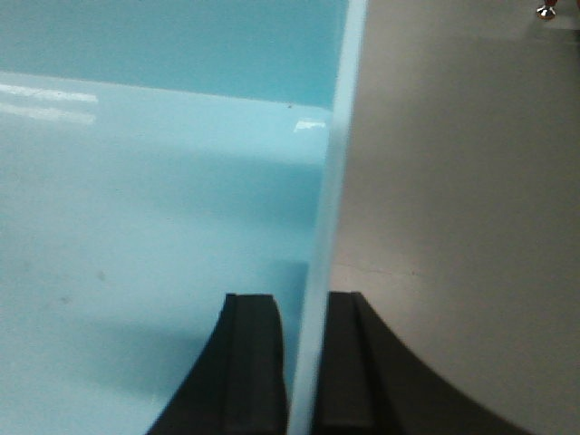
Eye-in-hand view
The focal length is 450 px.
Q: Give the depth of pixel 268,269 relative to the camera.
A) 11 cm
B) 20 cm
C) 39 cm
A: B)
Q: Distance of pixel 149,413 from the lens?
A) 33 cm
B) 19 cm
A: B)
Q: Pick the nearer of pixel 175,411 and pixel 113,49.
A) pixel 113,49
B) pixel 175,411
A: B)
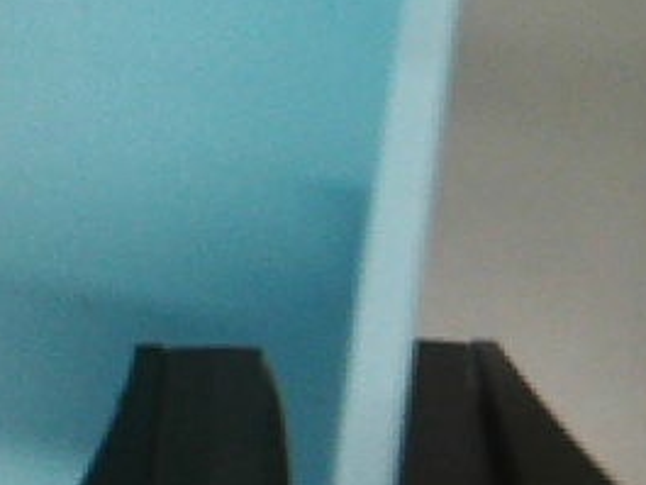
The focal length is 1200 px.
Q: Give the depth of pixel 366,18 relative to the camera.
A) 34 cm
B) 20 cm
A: B)
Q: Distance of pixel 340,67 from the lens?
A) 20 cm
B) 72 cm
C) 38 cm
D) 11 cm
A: A)
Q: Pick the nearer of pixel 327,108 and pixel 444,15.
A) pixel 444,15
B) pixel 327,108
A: A)
